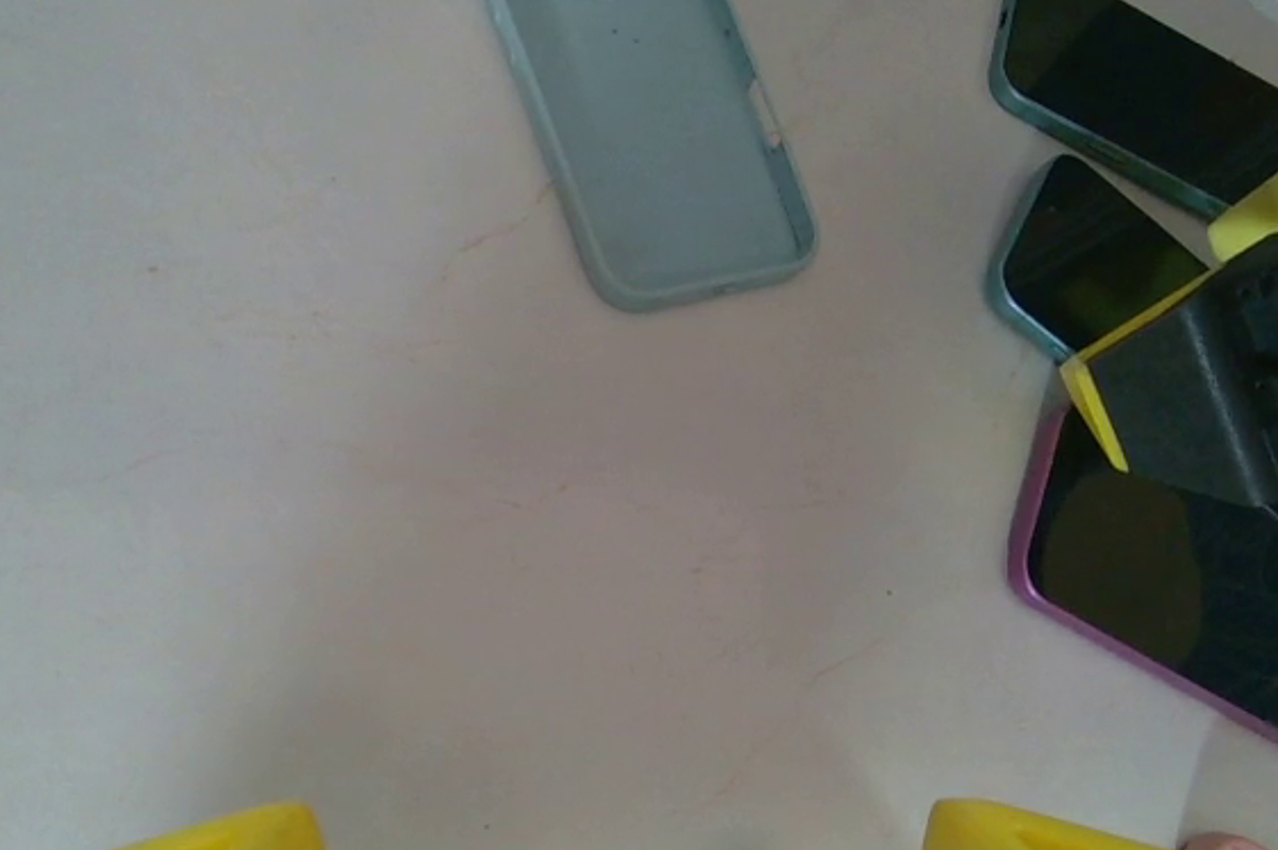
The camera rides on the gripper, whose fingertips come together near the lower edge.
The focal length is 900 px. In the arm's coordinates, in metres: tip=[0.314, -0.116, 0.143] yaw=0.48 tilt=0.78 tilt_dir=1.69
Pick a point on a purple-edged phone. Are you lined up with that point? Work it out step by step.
Purple-edged phone: at (1194, 585)
Where the gripper would land if lowered vertically: (445, 802)
Offset right in the picture: about 0.235 m
Offset up in the picture: about 0.061 m
Picture right, in the arm's axes = (cos(yaw), sin(yaw)) = (cos(0.48), sin(0.48)) = (0.887, 0.462)
Picture up, in the arm's axes = (-sin(yaw), cos(yaw)) = (-0.462, 0.887)
Move = offset right * picture right + offset up * picture up = 0.235 * (0.887, 0.462) + 0.061 * (-0.462, 0.887) = (0.180, 0.163) m
Goal = tip + move = (0.314, -0.116) + (0.180, 0.163) = (0.494, 0.047) m
Length of the move = sqrt(0.180^2 + 0.163^2) = 0.243 m
Lined up (within 0.02 m)? 0.243 >= 0.02, so no
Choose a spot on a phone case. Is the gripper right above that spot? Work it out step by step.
Phone case: at (669, 164)
Where the gripper would land if lowered vertically: (445, 802)
Offset right in the picture: about 0.059 m
Offset up in the picture: about 0.182 m
Picture right, in the arm's axes = (cos(yaw), sin(yaw)) = (cos(0.48), sin(0.48)) = (0.887, 0.462)
Picture up, in the arm's axes = (-sin(yaw), cos(yaw)) = (-0.462, 0.887)
Move = offset right * picture right + offset up * picture up = 0.059 * (0.887, 0.462) + 0.182 * (-0.462, 0.887) = (-0.032, 0.189) m
Goal = tip + move = (0.314, -0.116) + (-0.032, 0.189) = (0.282, 0.073) m
Length of the move = sqrt((-0.032)^2 + 0.189^2) = 0.192 m
Lined up (within 0.02 m)? 0.192 >= 0.02, so no
